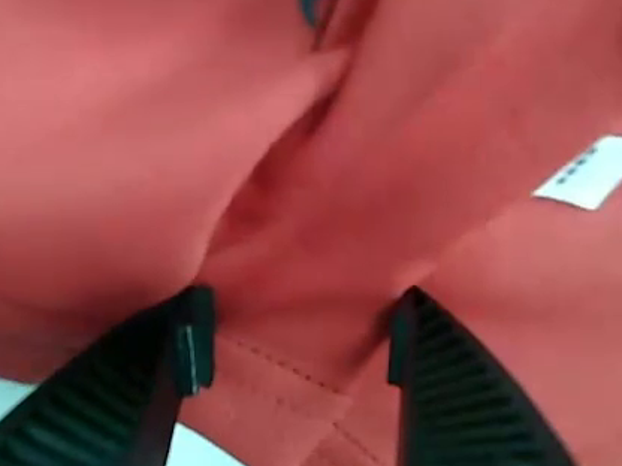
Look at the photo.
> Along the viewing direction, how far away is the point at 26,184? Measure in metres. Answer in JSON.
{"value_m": 0.110}
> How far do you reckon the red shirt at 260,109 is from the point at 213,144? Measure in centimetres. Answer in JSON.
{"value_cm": 1.0}
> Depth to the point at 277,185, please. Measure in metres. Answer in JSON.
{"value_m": 0.126}
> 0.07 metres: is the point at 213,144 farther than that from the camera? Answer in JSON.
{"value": true}
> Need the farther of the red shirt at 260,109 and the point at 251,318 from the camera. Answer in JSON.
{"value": "point at 251,318"}
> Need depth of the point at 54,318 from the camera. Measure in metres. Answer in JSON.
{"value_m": 0.125}
